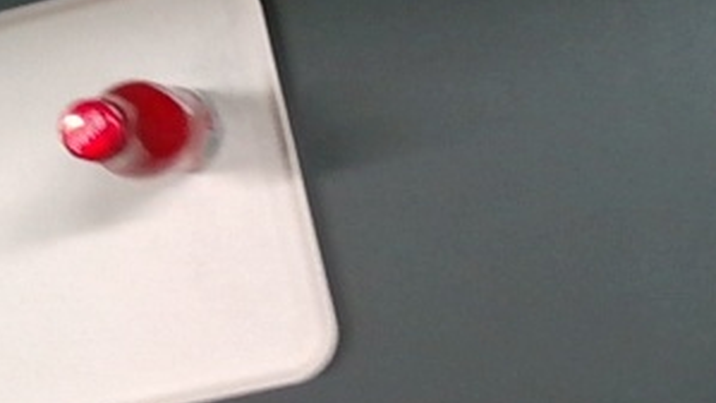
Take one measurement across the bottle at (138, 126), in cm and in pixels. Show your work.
True span ~ 4.4 cm
Edges: (138, 82), (138, 176)
Span in pixels = 176 - 82 = 94 px
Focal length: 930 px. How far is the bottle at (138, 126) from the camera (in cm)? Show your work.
Depth = focal length * true span / span in pixels = 930 * 4.4 / 94 = 43.5 cm
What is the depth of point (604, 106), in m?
0.57
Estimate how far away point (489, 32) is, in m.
0.57
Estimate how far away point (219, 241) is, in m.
0.59
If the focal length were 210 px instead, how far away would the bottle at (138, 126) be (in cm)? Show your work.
Depth = focal length * true span / span in pixels = 210 * 4.4 / 94 = 9.8 cm
